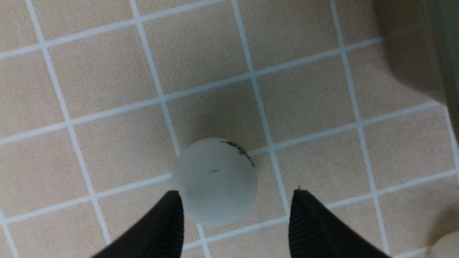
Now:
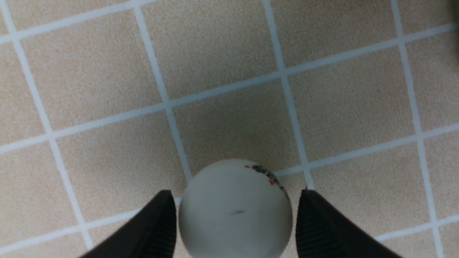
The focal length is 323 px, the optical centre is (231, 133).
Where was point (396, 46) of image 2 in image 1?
[339, 54]
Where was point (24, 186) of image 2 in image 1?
[47, 164]
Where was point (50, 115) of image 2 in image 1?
[70, 106]
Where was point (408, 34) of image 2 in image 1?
[348, 45]
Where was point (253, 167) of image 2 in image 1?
[227, 142]
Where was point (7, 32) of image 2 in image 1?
[37, 42]
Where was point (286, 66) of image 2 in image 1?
[255, 69]
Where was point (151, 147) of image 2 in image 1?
[149, 132]
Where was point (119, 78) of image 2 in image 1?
[124, 77]
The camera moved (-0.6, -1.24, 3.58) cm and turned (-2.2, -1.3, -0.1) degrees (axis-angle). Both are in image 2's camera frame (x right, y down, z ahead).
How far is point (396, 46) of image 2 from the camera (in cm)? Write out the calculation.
Same point in image 1: (339, 54)
Lens distortion: small
Without the rotation = (339, 54) rotated by (2.2, 1.3, 0.1) degrees = (349, 40)
Shift in x = 349 - 396 = -47 px
Pixels from centre = 349 - 231 = 118 px
Depth = (focal length * move right - pixels from centre * move ahead) / shift = (323 * (-0.6) - 118 * 3.58) / (-47) = (-193.8 - 422.44) / (-47) = -616.24 / (-47) = 13.1 cm
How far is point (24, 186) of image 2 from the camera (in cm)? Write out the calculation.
Same point in image 1: (47, 164)
Lens distortion: small
Without the rotation = (47, 164) rotated by (2.2, 1.3, 0.1) degrees = (57, 151)
Shift in y = 151 - 186 = -35 px
Pixels from centre = 151 - 133 = 18 px
Depth = (focal length * move down - pixels from centre * move ahead) / shift = (323 * (-1.24) - 18 * 3.58) / (-35) = (-400.52 - 64.44) / (-35) = -464.96 / (-35) = 13.3 cm
